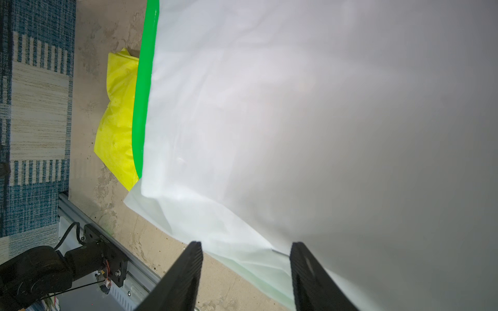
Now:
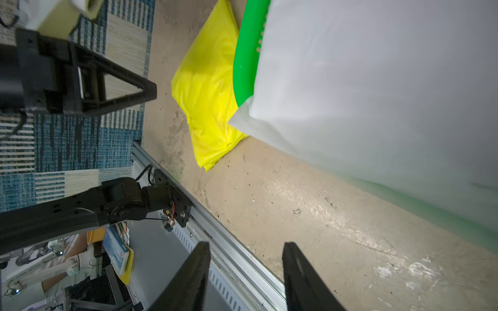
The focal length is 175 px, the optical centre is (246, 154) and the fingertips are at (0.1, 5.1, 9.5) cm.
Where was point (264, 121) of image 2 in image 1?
[152, 198]
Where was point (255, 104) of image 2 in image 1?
[144, 185]
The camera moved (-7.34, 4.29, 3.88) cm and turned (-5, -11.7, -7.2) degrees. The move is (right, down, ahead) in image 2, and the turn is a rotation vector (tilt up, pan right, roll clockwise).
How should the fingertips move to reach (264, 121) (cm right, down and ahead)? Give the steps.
Match in image 1: (152, 198)
Lens distortion: small
With the camera's turn undone = (152, 198) rotated by (5, 11.7, 7.2) degrees = (192, 170)
Shift in x = 192 - 264 = -72 px
Pixels from centre = 192 - 246 = -54 px
Depth = (focal length * move right - pixels from centre * move ahead) / shift = (175 * (-7.34) - (-54) * 3.88) / (-72) = (-1284.5 - (-209.52)) / (-72) = -1074.98 / (-72) = 14.9 cm
Right of the camera: about 1.6 cm
Down from the camera: about -2.6 cm
From the fingertips = (right, down, depth) - fingertips = (1.6, -2.6, 14.9) - (0.1, 5.1, 9.5) = (1.5, -7.7, 5.4) cm
Between the fingers? no
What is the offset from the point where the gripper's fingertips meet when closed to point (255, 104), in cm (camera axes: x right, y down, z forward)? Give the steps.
Match in image 1: (144, 185)
Lens distortion: small
With the camera's turn undone = (144, 185) rotated by (5, 11.7, 7.2) degrees = (186, 158)
Shift in x = 186 - 255 = -69 px
Pixels from centre = 186 - 246 = -60 px
Depth = (focal length * move right - pixels from centre * move ahead) / shift = (175 * (-7.34) - (-60) * 3.88) / (-69) = (-1284.5 - (-232.8)) / (-69) = -1051.7 / (-69) = 15.2 cm
Right of the camera: about 0.8 cm
Down from the camera: about -4.1 cm
From the fingertips = (right, down, depth) - fingertips = (0.8, -4.1, 15.2) - (0.1, 5.1, 9.5) = (0.7, -9.2, 5.7) cm
Between the fingers? no
